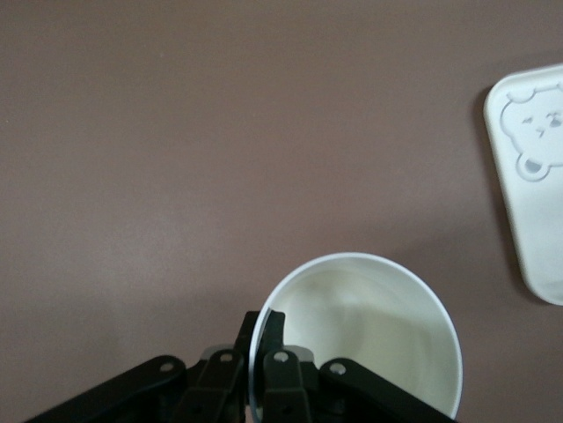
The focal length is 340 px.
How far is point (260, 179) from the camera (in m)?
0.34
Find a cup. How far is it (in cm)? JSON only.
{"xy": [354, 306], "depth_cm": 19.6}
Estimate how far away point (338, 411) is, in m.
0.11
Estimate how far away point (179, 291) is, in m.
0.33
